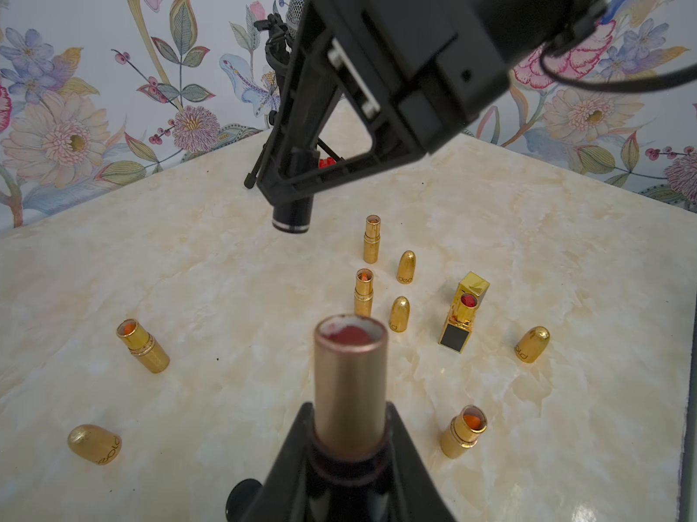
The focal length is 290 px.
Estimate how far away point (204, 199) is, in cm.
45.6
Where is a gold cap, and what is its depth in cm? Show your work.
Position in the image: (406, 269)
Opposite edges: (403, 283), (410, 250)
Span in pixels = sqrt((410 - 403)**2 + (283 - 250)**2) = 34 px
True span ~ 3.9 cm
Depth = focal length * true span / span in pixels = 290 * 3.9 / 34 = 33.3 cm
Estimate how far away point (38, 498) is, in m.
0.209
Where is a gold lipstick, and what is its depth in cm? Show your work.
Position in the image: (142, 345)
Opposite edges: (120, 323), (165, 368)
Span in pixels = sqrt((165 - 120)**2 + (368 - 323)**2) = 64 px
True span ~ 5.8 cm
Depth = focal length * true span / span in pixels = 290 * 5.8 / 64 = 26.3 cm
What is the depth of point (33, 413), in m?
0.248
